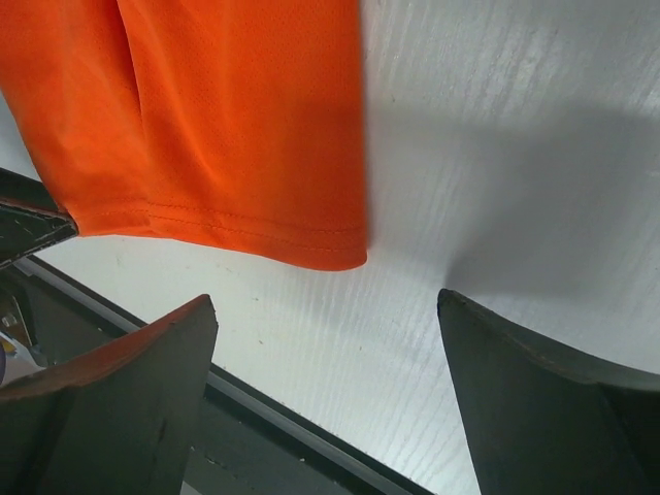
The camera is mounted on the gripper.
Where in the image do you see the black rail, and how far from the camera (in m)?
(x=289, y=433), 0.256 metres
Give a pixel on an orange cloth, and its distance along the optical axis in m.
(x=227, y=113), 0.160 metres
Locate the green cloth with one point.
I can't see the green cloth here.
